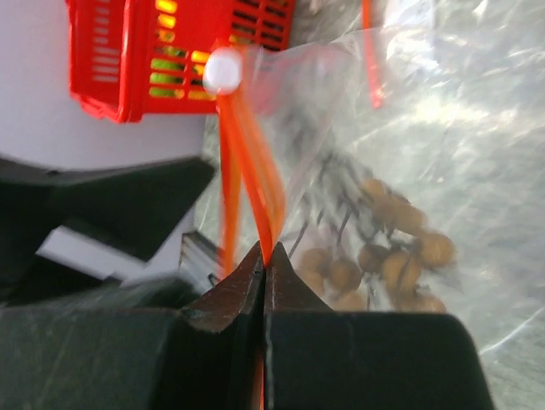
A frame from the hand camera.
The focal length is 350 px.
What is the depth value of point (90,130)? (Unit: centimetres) 64.4 centimeters.
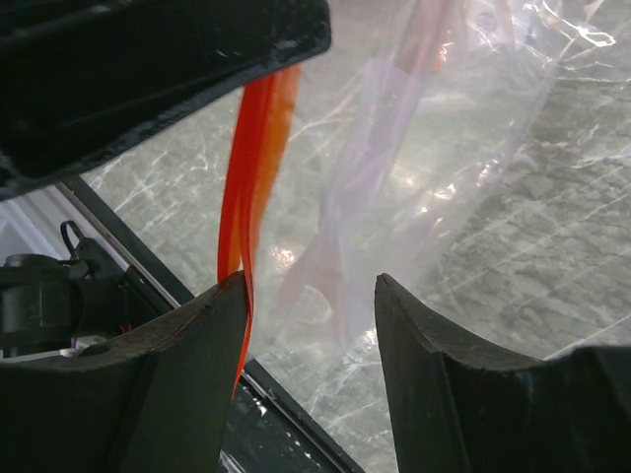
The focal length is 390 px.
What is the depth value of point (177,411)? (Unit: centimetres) 8.3 centimeters.
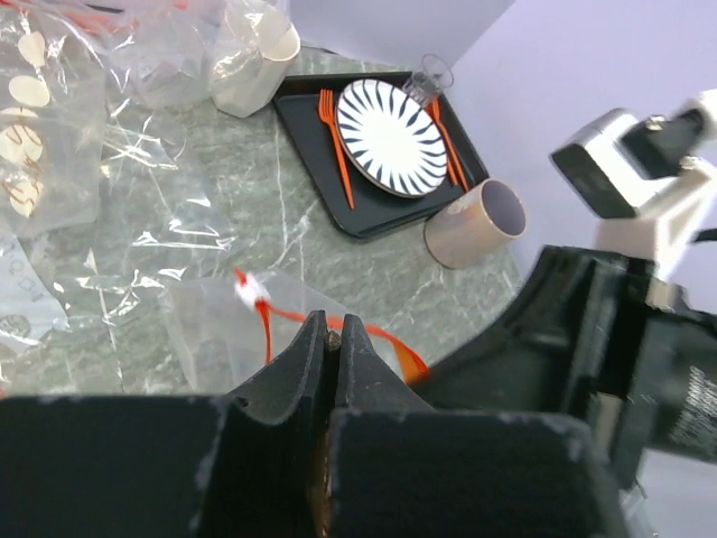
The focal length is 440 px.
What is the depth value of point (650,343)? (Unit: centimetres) 15.0 centimeters.
